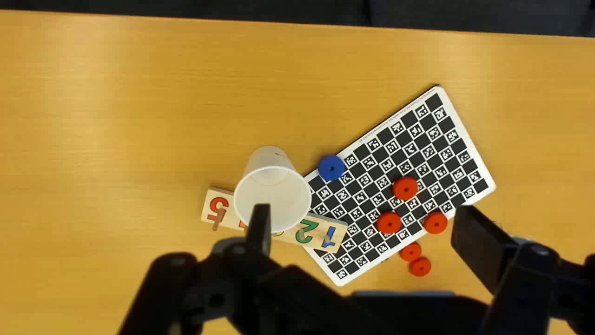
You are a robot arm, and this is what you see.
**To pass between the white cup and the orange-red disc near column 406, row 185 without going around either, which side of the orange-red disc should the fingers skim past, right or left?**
left

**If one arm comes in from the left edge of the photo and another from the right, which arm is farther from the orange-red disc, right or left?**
left

